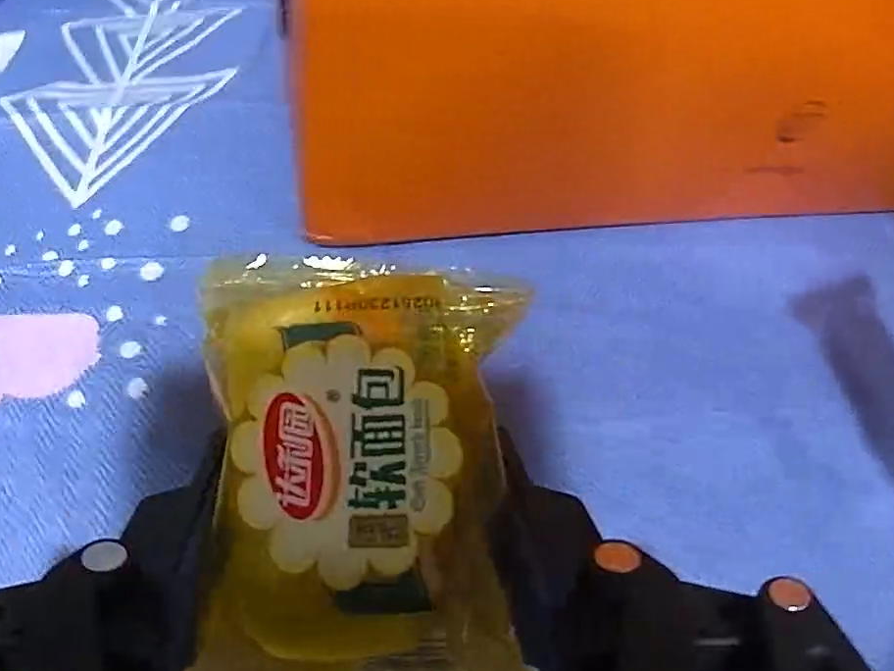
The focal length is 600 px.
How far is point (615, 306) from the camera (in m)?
0.169
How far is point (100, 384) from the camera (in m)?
0.147
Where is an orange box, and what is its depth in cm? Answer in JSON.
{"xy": [550, 8], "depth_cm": 11.6}
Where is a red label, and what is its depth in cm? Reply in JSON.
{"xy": [294, 446], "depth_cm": 9.3}
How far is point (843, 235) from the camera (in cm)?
19.8
